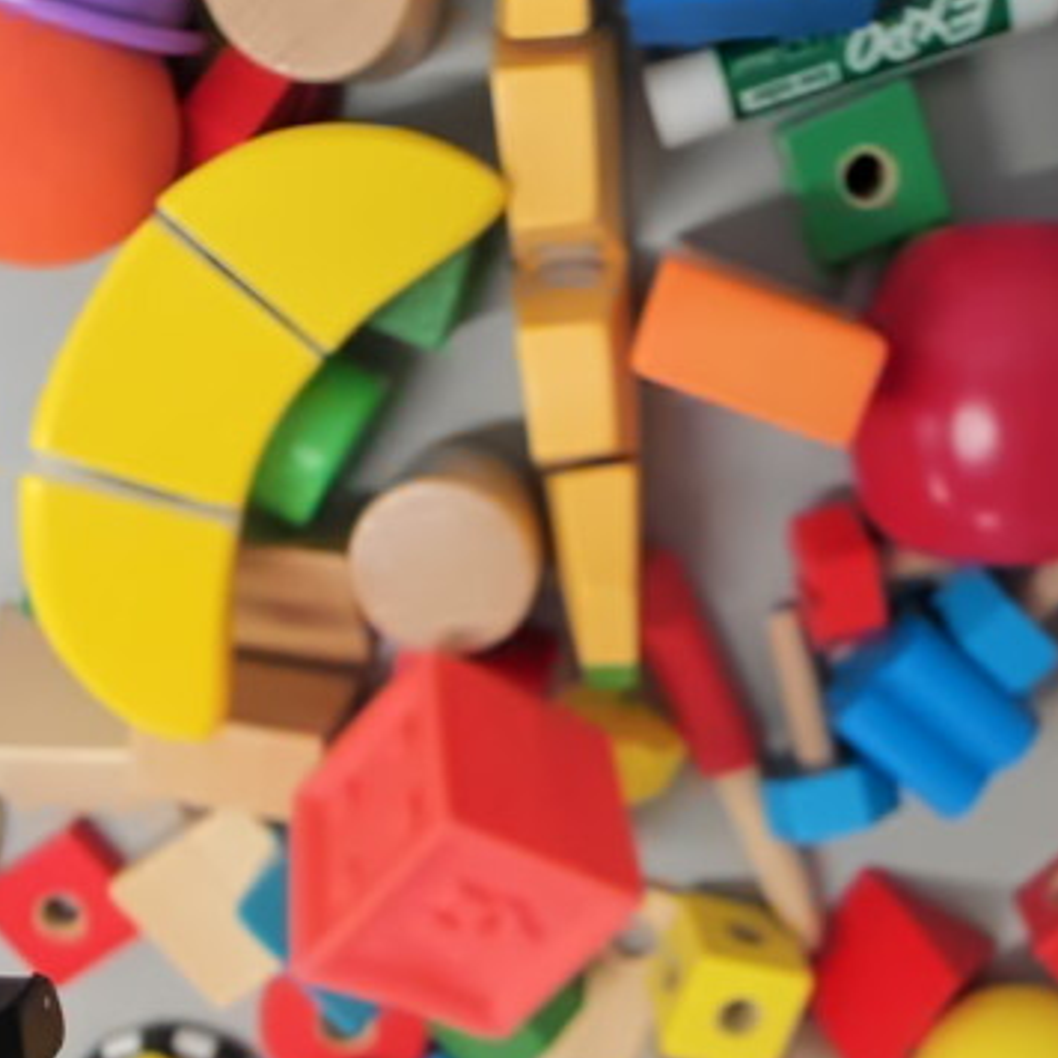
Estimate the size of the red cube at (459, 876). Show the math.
True span ~ 7.6 cm
Endpoints: (419, 1013), (516, 686)
Span in the image = sqrt((516 - 419)**2 + (1013 - 686)**2) = 341 px
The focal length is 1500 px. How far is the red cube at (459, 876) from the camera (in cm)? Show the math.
Distance from the camera = focal length * true span / span in the image = 1500 * 7.6 / 341 = 33.4 cm
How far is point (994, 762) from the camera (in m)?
0.37
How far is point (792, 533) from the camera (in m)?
0.38
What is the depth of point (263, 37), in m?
0.31
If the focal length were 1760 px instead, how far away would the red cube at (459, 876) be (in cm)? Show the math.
Distance from the camera = focal length * true span / span in the image = 1760 * 7.6 / 341 = 39.2 cm
